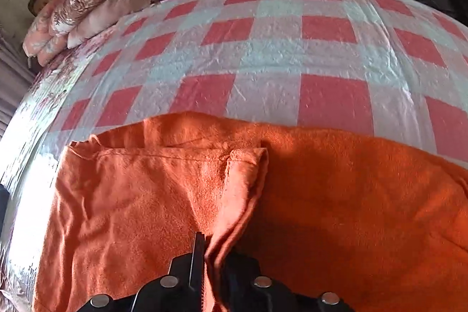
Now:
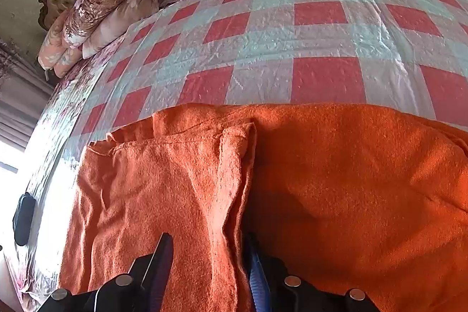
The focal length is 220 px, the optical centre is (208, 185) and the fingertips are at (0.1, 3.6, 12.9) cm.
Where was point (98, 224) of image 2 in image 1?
[80, 236]
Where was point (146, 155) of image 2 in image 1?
[137, 167]
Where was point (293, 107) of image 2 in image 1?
[310, 133]
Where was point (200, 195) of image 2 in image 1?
[200, 220]
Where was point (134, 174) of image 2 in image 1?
[122, 185]
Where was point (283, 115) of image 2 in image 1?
[299, 141]
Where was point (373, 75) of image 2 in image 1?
[381, 102]
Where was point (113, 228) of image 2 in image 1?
[97, 243]
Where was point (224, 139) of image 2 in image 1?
[231, 162]
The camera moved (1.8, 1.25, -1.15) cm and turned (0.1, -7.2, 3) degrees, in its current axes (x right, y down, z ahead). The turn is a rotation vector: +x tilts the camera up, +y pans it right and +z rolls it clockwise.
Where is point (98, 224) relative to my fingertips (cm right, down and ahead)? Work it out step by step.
In image 1: (80, 236)
Lens distortion: too large to triangulate
Estimated depth ≈ 19.6 cm
Right of the camera ≈ -10.9 cm
Down from the camera ≈ 3.9 cm
From the fingertips = (right, down, depth) - fingertips = (-10.9, 3.9, 19.6) - (0.1, 3.6, 12.9) = (-11.0, 0.3, 6.7) cm
If I closed now, would that point be between the fingertips? no
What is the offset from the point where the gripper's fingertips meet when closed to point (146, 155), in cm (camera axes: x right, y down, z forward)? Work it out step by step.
In image 1: (137, 167)
Lens distortion: small
Without the rotation = (137, 167) rotated by (-0.1, 7.2, -3) degrees = (166, 171)
Disparity in x = 166 - 146 = 20 px
Pixels from centre = 166 - 208 = -42 px
Depth = (focal length · move right - pixels from centre · move ahead) / disparity = (220 · 1.8 - (-42) · (-1.15)) / 20 = (396 - 48.3) / 20 = 347.7 / 20 = 17.4 cm
Right of the camera ≈ -5.1 cm
Down from the camera ≈ -2.5 cm
From the fingertips = (right, down, depth) - fingertips = (-5.1, -2.5, 17.4) - (0.1, 3.6, 12.9) = (-5.2, -6.1, 4.5) cm
If I closed now, would that point be between the fingertips? no
